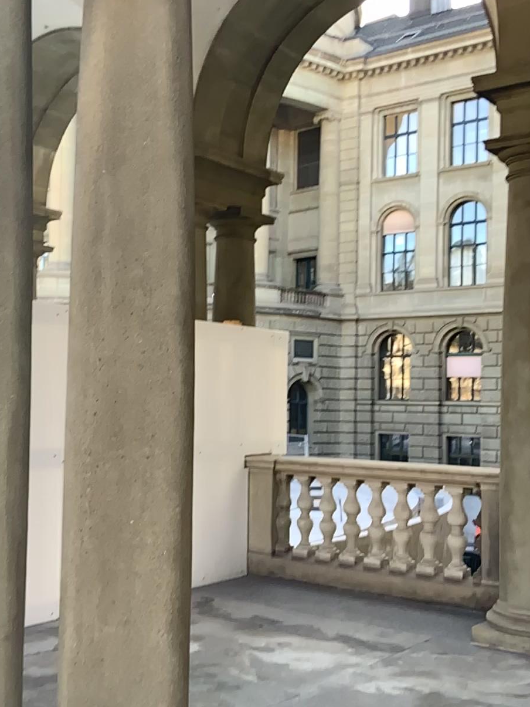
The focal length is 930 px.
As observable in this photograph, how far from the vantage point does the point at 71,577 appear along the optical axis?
2891mm

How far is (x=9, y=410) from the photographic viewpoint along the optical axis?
2388mm

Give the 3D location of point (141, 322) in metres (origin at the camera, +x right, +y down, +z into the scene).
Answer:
(-0.38, -0.09, 2.85)

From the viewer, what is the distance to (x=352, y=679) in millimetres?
4711

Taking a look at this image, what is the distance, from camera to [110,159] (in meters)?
2.91

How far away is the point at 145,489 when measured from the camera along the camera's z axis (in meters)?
2.82

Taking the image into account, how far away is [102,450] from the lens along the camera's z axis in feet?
9.46

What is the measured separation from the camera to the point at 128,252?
9.44 feet

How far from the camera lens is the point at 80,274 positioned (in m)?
2.98

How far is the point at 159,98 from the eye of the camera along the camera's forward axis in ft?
9.47
